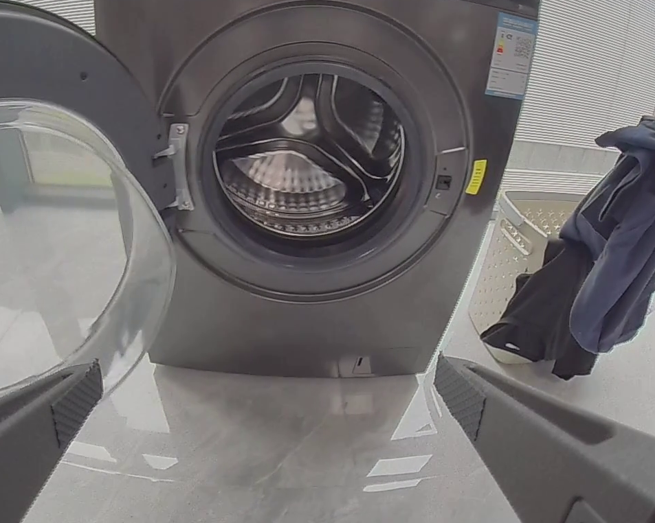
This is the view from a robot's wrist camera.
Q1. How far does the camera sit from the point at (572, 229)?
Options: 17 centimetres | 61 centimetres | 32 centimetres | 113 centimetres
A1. 61 centimetres

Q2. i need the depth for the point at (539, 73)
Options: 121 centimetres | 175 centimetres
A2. 121 centimetres

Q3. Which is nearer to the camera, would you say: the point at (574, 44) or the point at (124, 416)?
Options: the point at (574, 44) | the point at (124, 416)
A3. the point at (124, 416)

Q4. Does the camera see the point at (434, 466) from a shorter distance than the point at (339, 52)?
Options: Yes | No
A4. No

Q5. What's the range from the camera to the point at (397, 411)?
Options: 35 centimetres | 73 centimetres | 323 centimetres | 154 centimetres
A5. 73 centimetres

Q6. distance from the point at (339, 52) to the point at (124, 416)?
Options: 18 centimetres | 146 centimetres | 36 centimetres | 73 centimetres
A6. 73 centimetres

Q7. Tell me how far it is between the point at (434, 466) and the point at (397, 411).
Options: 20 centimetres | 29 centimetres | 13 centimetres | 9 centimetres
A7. 13 centimetres

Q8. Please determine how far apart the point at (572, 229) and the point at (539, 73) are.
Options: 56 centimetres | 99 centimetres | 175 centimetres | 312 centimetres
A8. 99 centimetres

